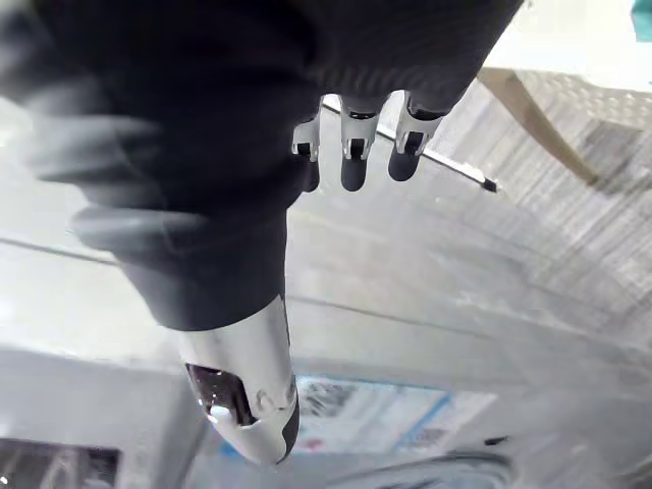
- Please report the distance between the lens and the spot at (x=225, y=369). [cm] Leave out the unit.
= 7.1
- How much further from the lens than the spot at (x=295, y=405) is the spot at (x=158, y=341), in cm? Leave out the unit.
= 5.4
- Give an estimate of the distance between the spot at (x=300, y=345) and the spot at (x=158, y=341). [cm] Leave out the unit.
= 8.2
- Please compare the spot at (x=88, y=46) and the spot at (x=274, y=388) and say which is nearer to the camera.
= spot at (x=88, y=46)
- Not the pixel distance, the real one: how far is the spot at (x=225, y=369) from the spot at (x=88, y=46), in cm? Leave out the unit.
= 6.2
